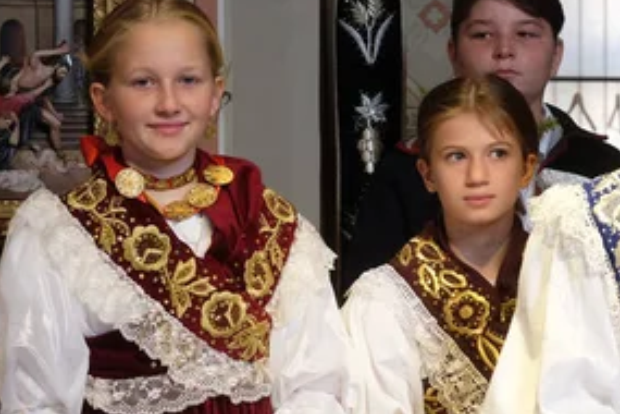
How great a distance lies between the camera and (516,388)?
284 centimetres

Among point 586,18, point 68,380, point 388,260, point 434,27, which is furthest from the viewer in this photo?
point 586,18

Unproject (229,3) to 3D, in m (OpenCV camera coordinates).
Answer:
(-0.18, -0.47, 4.42)

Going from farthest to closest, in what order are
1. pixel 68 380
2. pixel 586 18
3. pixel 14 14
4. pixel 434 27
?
pixel 586 18, pixel 434 27, pixel 14 14, pixel 68 380

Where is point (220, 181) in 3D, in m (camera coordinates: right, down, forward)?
(-0.15, -0.04, 3.26)

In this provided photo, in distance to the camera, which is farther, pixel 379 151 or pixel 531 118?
pixel 379 151

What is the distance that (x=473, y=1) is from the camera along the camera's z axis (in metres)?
3.97

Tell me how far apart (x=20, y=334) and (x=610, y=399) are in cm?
96

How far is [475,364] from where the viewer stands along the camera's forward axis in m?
3.33

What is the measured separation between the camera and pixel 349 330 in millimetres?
3347

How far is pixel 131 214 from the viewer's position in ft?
10.5

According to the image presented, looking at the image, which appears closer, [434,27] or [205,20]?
[205,20]

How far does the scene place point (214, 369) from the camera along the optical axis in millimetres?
3141

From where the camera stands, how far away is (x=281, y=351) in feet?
10.6

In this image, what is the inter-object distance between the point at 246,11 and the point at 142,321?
57.3 inches

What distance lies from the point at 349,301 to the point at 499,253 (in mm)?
286

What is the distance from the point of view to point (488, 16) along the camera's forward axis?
394cm

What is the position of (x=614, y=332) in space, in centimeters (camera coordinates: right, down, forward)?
(46, 19, 282)

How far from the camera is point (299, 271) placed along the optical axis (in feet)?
10.7

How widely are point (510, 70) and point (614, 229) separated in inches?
42.4

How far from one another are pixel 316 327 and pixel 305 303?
5cm

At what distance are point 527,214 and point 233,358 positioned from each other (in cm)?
64
